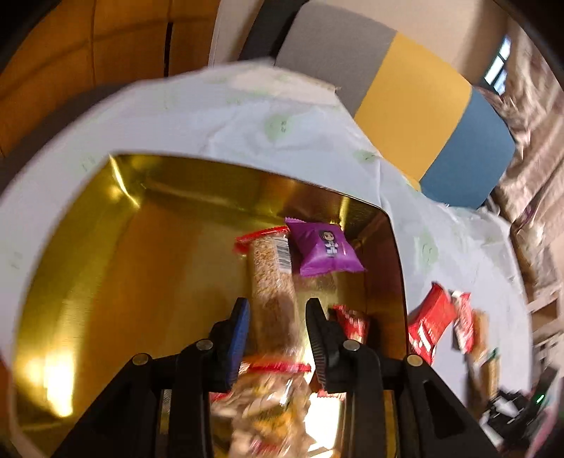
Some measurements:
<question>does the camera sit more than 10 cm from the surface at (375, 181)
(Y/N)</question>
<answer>Y.</answer>
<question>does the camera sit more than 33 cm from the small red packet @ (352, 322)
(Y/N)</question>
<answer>N.</answer>
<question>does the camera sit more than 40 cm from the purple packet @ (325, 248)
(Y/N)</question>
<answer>N.</answer>
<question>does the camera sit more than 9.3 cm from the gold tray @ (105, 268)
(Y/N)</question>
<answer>Y.</answer>
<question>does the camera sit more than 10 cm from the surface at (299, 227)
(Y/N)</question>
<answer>Y.</answer>
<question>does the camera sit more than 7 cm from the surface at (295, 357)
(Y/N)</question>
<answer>Y.</answer>
